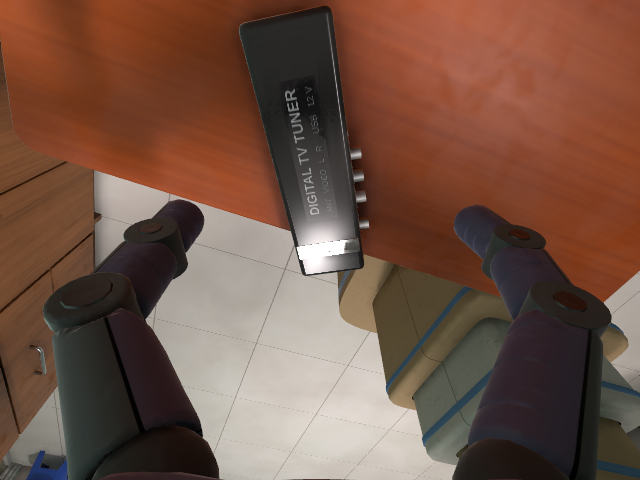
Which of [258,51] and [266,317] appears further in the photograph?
[266,317]

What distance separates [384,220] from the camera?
0.256 meters

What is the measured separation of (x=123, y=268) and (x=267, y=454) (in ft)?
6.806

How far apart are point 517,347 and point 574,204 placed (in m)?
0.235

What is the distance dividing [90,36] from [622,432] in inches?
29.78

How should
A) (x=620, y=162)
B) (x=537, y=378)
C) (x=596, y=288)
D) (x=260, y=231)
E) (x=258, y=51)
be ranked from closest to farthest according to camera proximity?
(x=537, y=378) < (x=258, y=51) < (x=620, y=162) < (x=596, y=288) < (x=260, y=231)

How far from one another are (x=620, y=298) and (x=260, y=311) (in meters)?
1.289

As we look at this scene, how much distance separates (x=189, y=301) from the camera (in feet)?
3.846

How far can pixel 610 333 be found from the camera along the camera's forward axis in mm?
555

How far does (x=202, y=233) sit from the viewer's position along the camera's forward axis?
1.016 metres

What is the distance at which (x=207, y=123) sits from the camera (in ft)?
0.711

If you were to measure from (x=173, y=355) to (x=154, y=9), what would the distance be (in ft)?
4.595

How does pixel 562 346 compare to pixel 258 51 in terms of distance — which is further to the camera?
pixel 258 51

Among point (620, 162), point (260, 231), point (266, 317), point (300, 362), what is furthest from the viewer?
point (300, 362)

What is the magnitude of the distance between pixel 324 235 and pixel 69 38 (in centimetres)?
19.6

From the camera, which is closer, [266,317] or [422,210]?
[422,210]

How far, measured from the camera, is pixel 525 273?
94mm

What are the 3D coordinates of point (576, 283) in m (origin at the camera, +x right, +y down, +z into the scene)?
(0.229, 0.039, 0.288)

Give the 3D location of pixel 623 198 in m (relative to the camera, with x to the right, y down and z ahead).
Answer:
(0.229, -0.031, 0.244)

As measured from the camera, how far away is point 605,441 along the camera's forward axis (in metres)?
0.443

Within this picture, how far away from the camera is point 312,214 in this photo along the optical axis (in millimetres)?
224

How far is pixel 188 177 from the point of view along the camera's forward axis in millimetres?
238

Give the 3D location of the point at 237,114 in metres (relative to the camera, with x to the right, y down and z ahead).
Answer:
(-0.055, -0.083, 0.214)
